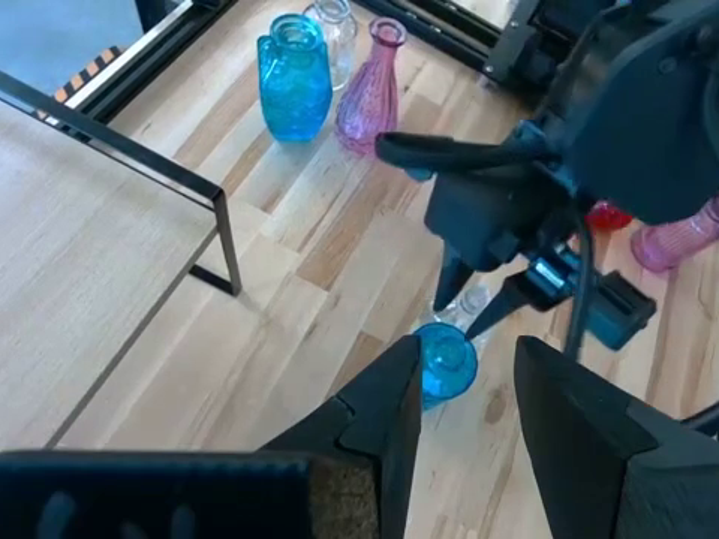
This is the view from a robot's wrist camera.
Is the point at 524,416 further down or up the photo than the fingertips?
Down

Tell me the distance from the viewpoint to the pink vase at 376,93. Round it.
49 centimeters

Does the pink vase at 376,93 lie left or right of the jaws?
Left

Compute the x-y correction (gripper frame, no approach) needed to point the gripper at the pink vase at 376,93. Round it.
7 centimeters left, 6 centimeters up

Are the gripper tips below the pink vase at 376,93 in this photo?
Yes

